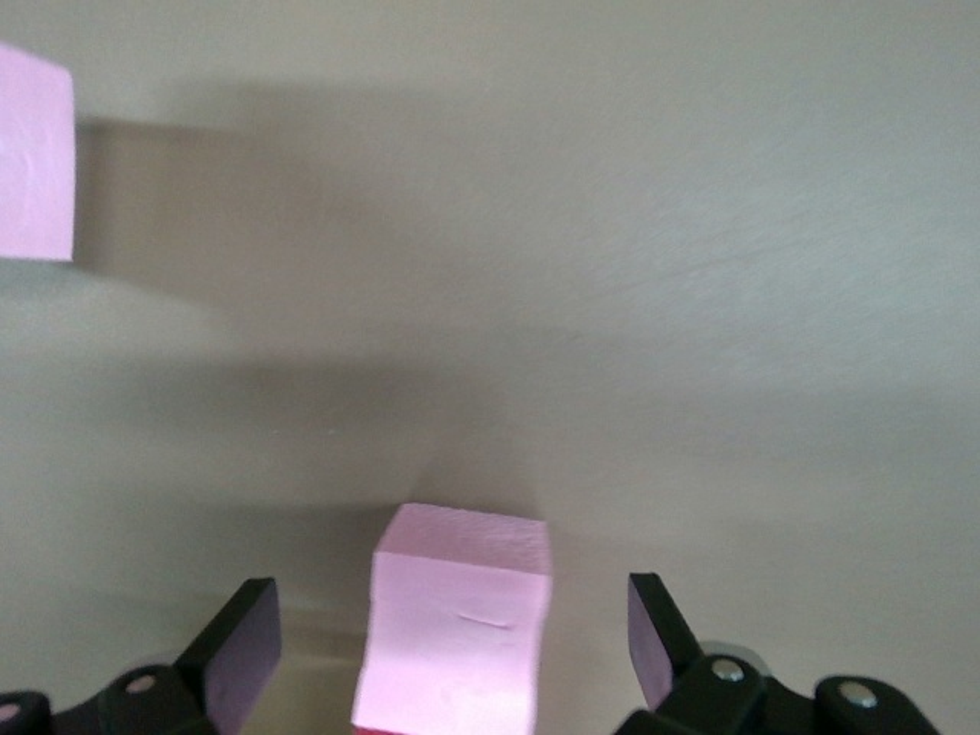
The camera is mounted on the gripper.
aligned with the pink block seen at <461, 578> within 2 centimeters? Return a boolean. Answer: true
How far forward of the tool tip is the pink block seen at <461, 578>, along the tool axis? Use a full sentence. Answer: Projected onto the approach axis, the distance from the fingertips to the pink block seen at <461, 578> comes to 0.9 inches.
